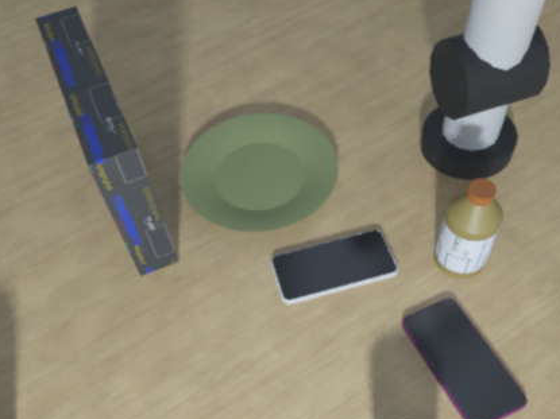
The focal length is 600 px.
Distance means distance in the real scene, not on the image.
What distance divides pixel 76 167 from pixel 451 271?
57.4 cm

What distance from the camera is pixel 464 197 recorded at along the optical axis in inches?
27.59

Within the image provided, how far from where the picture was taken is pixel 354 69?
103.7 cm

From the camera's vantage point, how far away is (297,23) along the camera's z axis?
1.124 metres

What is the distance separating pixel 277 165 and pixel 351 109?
0.163 metres

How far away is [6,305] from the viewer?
78.9cm

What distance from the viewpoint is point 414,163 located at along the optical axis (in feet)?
2.948

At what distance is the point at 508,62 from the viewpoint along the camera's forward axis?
747 mm

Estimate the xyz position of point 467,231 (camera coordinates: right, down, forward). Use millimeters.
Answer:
(216, 25, 698)

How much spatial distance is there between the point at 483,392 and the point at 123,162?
18.61 inches

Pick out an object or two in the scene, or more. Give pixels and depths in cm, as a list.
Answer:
- phone (333, 266): 78.6 cm
- box (107, 140): 65.7 cm
- plate (259, 173): 90.1 cm

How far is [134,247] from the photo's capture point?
756 mm

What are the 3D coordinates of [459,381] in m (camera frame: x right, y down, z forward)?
(0.206, 0.197, 0.676)

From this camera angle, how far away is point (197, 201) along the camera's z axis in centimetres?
86.0
